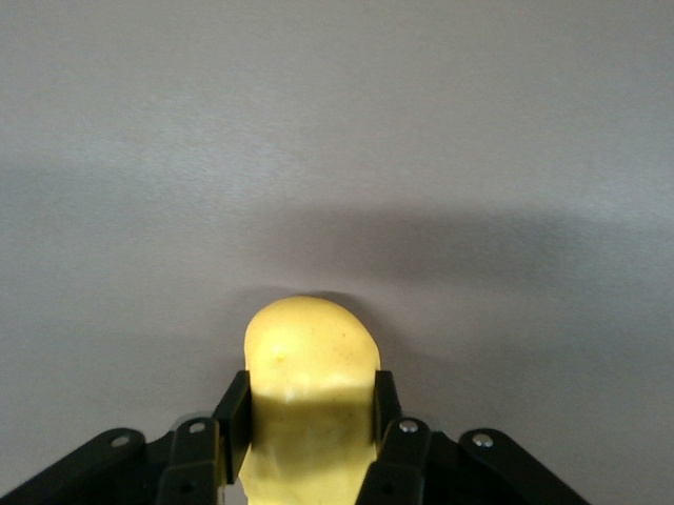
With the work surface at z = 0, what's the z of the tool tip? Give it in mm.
19 millimetres

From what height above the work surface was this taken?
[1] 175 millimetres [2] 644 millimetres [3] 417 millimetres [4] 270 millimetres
1

